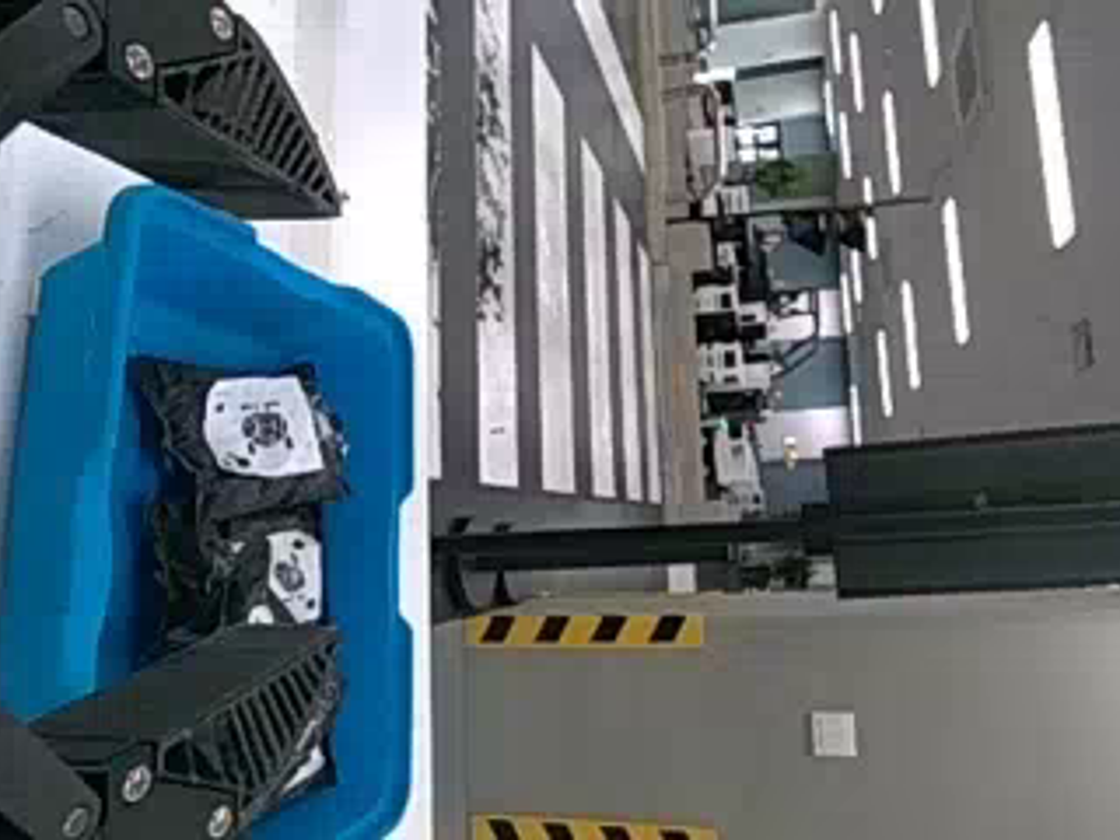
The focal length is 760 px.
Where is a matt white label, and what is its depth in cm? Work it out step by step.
Location: (260, 411)
Edge pixels: (204, 428), (313, 428)
Apparent span = 313 - 204 = 109 px
Actual span ≈ 5.9 cm
Distance = focal length * actual span / apparent span = 760 * 5.9 / 109 = 41.1 cm
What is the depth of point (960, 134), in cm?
592.1
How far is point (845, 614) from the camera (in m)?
2.353
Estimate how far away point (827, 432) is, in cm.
928.7
